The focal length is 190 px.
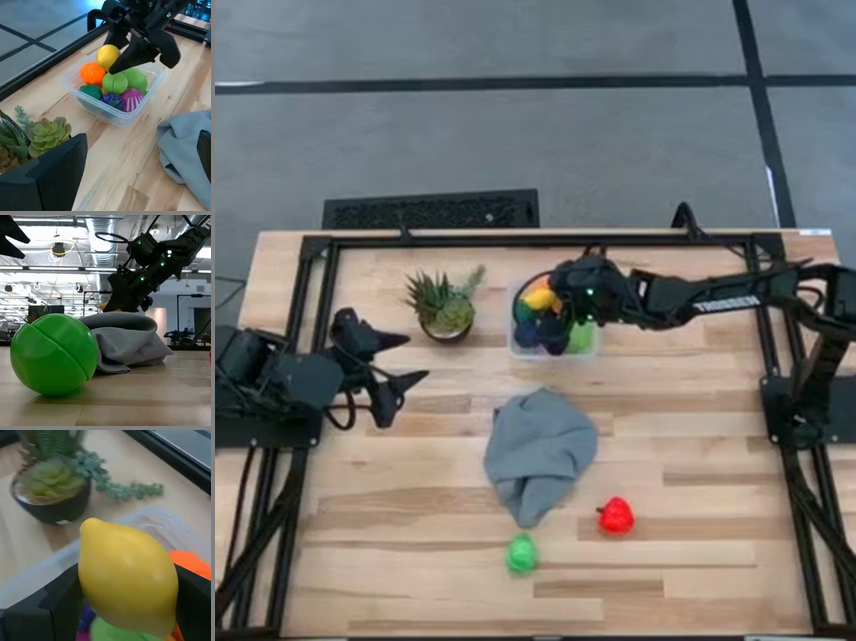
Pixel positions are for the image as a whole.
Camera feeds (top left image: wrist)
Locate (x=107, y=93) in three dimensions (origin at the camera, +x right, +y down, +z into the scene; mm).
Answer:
(5, -24, 380)

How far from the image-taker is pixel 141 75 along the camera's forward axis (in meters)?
0.417

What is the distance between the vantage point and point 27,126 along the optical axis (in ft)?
0.950

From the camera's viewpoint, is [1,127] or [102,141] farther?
[102,141]

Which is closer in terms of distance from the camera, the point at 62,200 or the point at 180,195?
the point at 62,200

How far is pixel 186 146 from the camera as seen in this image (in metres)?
0.300

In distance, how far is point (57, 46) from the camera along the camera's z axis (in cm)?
215.9

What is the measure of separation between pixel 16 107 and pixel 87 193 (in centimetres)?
22.9

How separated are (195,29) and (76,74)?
0.512 m

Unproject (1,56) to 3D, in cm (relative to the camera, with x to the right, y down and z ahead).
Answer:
(-103.5, -49.2, 201.1)

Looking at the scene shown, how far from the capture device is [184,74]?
1.664 feet

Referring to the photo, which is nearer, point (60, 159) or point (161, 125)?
point (60, 159)

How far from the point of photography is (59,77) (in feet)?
1.599

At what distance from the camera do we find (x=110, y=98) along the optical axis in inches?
14.36

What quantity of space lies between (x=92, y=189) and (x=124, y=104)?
16.2cm

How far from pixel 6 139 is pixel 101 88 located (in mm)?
200

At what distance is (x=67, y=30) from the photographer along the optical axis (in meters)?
2.413
